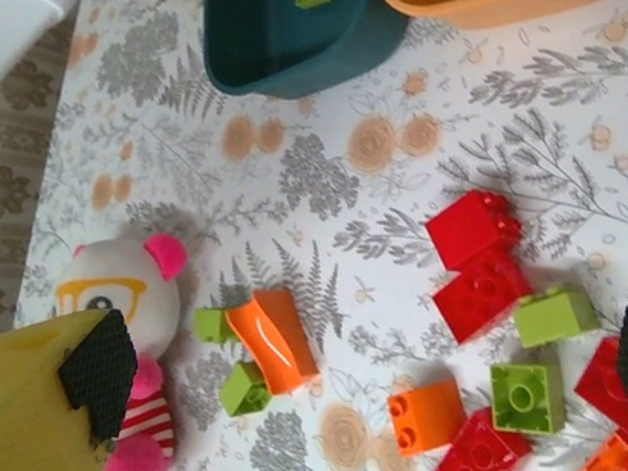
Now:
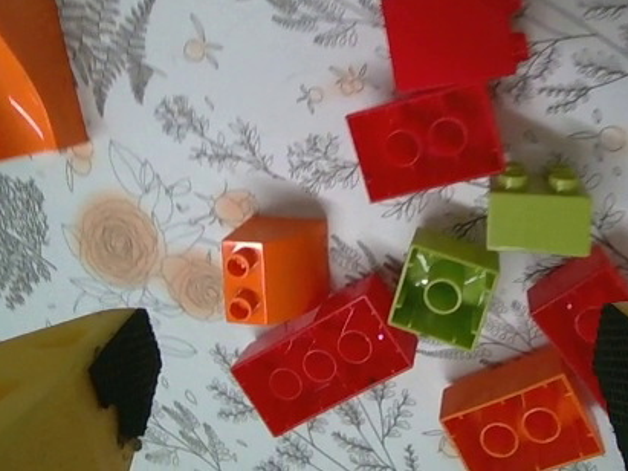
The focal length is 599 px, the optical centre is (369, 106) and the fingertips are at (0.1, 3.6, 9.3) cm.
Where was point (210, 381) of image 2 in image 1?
out of view
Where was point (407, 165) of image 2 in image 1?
[472, 315]
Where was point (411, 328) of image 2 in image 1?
[509, 427]
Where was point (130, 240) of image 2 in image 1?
[351, 435]
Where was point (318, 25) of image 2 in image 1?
[417, 256]
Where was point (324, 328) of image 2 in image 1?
[460, 445]
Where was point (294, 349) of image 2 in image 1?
[447, 470]
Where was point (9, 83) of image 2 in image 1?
[275, 344]
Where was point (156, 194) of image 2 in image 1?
[359, 396]
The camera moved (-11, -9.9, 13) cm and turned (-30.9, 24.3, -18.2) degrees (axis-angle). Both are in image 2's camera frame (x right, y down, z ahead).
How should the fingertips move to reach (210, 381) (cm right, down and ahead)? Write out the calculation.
Match in image 1: out of view, so can't triangulate
Depth by eye ≈ 25.3 cm
Right of the camera = (x − centre x) × depth ÷ focal length = (210 − 369) × 25.3 ÷ 599 = -6.7 cm
Down from the camera = (y − centre y) × depth ÷ focal length = (381 − 106) × 25.3 ÷ 599 = 11.6 cm
Offset = (right, down, depth) − fingertips = (-6.7, 11.6, 25.3) − (0.1, 3.6, 9.3) = (-6.8, 8.0, 16.0) cm
Between the fingers? no
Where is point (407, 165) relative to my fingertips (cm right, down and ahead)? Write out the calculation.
Match in image 1: (472, 315)
Lens distortion: small
Corrected for the turn = (472, 315) rotated by (30.9, -24.3, 18.2) degrees = (194, -37)
Disparity in x = 194 − 407 = -213 px
Pixels from centre = 194 − 369 = -175 px
Depth = (focal length × move right − pixels from centre × move ahead) ÷ disparity = (599 × (-11) − (-175) × 13) ÷ (-213) = (-6589 − (-2275)) ÷ (-213) = -4314 ÷ (-213) = 20.3 cm
Right of the camera = (x − centre x) × depth ÷ focal length = (407 − 369) × 20.3 ÷ 599 = 1.3 cm
Down from the camera = (y − centre y) × depth ÷ focal length = (165 − 106) × 20.3 ÷ 599 = 2.0 cm
Offset = (right, down, depth) − fingertips = (1.3, 2.0, 20.3) − (0.1, 3.6, 9.3) = (1.2, -1.6, 11.0) cm
Between the fingers? no
